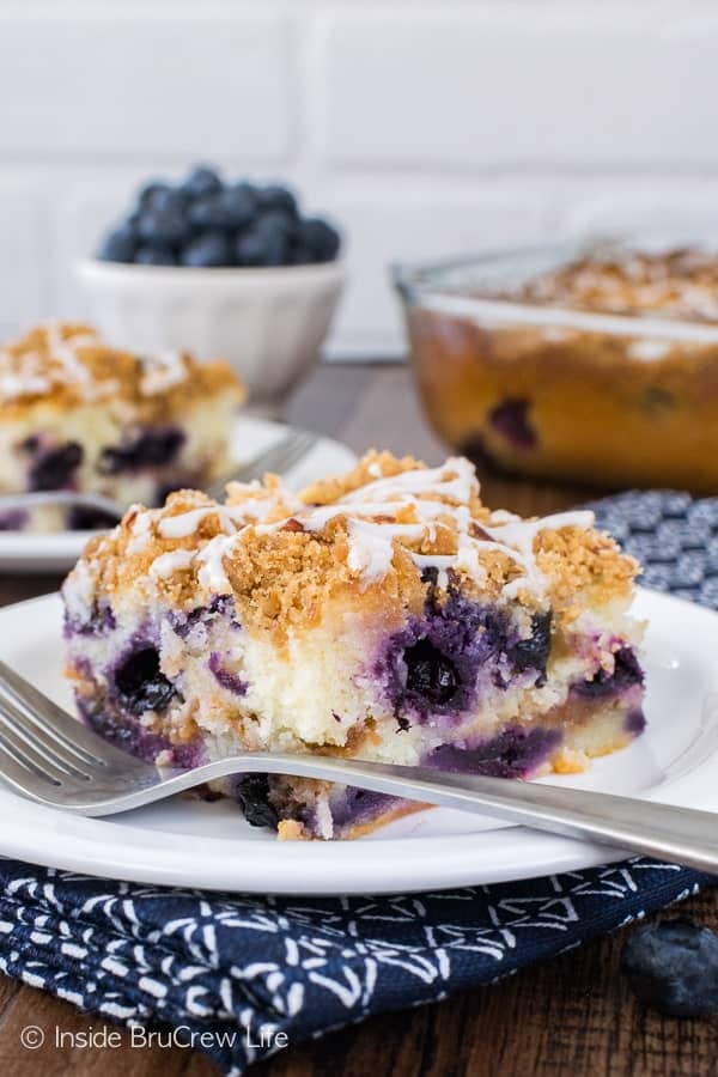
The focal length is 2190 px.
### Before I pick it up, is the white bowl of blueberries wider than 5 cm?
yes

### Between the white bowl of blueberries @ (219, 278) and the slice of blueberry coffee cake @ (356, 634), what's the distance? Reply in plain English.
About 32.9 cm apart.

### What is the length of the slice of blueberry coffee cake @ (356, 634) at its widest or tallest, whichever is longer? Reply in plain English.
It comes to about 10.7 cm.

